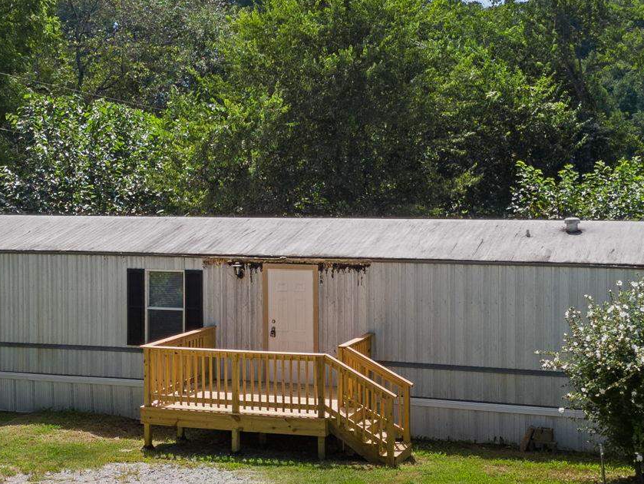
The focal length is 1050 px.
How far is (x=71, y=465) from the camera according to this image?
45.0 feet

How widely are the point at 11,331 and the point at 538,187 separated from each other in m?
13.9

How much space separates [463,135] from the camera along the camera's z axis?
104ft

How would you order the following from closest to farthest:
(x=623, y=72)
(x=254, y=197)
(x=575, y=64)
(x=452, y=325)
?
(x=452, y=325)
(x=254, y=197)
(x=575, y=64)
(x=623, y=72)

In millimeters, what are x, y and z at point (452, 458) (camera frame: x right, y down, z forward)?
(1761, 2922, 14194)

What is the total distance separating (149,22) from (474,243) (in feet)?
113

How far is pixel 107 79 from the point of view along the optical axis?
4359 centimetres

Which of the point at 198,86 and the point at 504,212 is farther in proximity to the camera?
the point at 198,86

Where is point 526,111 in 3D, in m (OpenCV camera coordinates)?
(6.34, -4.04, 33.00)

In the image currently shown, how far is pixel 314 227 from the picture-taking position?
58.2ft

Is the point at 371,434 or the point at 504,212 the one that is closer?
the point at 371,434

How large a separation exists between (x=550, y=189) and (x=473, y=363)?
11733 mm

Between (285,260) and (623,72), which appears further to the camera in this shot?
(623,72)

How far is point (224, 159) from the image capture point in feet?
92.3

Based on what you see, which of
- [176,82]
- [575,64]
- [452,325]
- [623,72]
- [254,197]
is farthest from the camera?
[623,72]

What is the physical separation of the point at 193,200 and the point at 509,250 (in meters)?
14.3

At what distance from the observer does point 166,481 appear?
12808 mm

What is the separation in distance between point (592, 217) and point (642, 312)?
11.9 m

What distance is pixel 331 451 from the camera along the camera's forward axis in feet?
48.5

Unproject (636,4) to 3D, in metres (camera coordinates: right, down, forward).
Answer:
(11.91, -8.95, 40.59)

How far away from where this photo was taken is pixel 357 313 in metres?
15.9

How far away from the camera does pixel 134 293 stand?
55.5 feet

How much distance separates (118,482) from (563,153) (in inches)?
933
